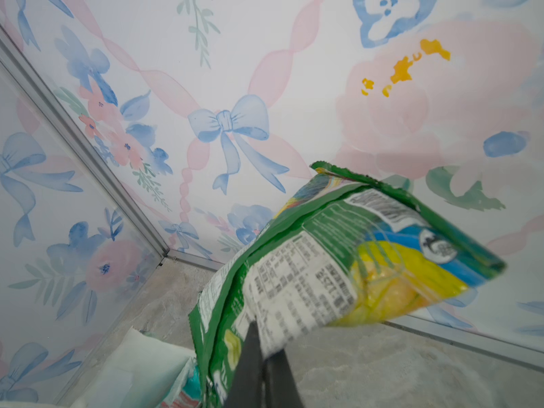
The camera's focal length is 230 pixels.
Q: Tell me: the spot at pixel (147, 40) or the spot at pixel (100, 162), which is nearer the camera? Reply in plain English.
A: Looking at the spot at pixel (147, 40) and the spot at pixel (100, 162), what sits nearer the lens is the spot at pixel (147, 40).
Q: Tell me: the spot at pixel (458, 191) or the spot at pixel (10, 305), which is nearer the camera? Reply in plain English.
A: Looking at the spot at pixel (458, 191) and the spot at pixel (10, 305), what sits nearer the lens is the spot at pixel (458, 191).
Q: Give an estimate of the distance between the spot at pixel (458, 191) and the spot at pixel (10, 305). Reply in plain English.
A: The 3D distance between the spot at pixel (458, 191) and the spot at pixel (10, 305) comes to 78.7 centimeters.
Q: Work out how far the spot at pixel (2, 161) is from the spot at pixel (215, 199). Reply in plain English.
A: The spot at pixel (2, 161) and the spot at pixel (215, 199) sit about 39.9 centimeters from each other.
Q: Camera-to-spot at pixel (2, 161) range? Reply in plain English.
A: The z-distance from the camera to the spot at pixel (2, 161) is 41.3 centimeters.
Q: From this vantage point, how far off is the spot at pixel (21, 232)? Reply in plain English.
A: The depth of the spot at pixel (21, 232) is 44.4 centimeters.
